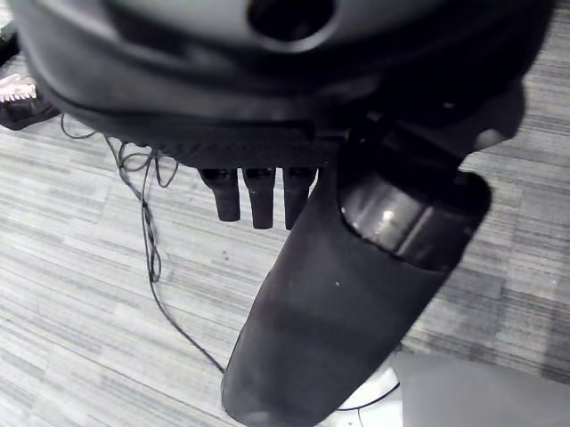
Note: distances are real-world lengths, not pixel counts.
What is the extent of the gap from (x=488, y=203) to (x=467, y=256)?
624mm

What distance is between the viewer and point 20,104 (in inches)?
30.90

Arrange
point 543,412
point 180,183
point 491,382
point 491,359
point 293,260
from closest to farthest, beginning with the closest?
point 293,260 → point 543,412 → point 491,382 → point 491,359 → point 180,183

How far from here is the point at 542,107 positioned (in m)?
0.601

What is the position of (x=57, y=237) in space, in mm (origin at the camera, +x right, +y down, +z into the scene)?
(-692, 41, 779)

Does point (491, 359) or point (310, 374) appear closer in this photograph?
point (310, 374)

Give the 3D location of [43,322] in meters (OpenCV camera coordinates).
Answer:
(-0.702, 0.276, 0.740)

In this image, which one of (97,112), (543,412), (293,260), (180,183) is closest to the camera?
(97,112)

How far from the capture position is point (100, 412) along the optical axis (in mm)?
666

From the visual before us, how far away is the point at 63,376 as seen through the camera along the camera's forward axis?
70.1cm

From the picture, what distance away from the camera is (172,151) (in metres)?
0.071

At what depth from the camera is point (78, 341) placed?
709 mm

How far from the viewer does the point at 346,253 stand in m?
0.062

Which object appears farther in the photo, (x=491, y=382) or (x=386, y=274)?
(x=491, y=382)

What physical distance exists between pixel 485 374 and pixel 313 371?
0.208 meters

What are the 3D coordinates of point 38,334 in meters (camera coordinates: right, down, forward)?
(-0.712, 0.308, 0.736)

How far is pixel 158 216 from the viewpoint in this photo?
72.5 cm

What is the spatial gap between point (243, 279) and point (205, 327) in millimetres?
146

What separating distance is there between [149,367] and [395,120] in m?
0.807

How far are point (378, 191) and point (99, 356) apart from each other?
0.894 meters

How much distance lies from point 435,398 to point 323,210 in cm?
22.6

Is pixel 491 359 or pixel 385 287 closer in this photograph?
pixel 385 287

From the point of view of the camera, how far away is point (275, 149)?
70 millimetres
